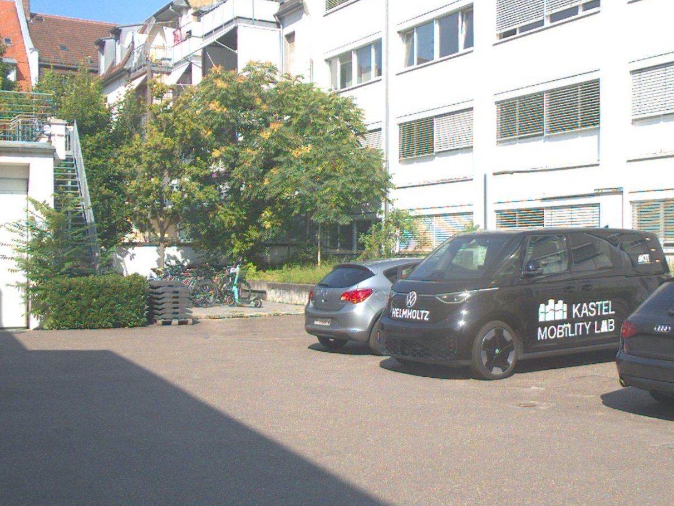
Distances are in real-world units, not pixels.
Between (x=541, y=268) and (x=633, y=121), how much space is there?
12.0 meters

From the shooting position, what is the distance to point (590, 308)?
12475 mm

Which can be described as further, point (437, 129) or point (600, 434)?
point (437, 129)

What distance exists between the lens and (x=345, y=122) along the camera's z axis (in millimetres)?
30249

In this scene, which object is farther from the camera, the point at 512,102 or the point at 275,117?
the point at 275,117

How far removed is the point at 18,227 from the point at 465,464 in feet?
52.7

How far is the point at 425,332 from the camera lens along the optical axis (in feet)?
38.0

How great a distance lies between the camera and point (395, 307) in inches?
480

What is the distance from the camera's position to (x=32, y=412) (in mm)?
8919

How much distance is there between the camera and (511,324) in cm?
1155

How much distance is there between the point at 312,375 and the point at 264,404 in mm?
2441

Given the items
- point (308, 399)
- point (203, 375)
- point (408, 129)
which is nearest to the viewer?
point (308, 399)

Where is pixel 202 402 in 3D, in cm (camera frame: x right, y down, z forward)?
(-144, 153, 972)

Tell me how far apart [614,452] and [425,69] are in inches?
940

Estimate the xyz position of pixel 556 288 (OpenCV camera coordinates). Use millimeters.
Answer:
(2983, 455, 12087)

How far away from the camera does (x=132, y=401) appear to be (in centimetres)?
964

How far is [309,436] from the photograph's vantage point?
7783 millimetres

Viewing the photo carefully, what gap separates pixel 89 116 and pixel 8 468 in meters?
26.9

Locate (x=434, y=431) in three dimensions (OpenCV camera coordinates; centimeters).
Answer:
(87, 153, 802)

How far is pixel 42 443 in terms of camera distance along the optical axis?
24.8ft

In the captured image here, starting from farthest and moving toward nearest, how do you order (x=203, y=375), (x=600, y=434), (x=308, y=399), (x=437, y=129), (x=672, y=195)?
(x=437, y=129)
(x=672, y=195)
(x=203, y=375)
(x=308, y=399)
(x=600, y=434)

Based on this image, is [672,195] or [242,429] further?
[672,195]

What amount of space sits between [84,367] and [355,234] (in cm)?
2202
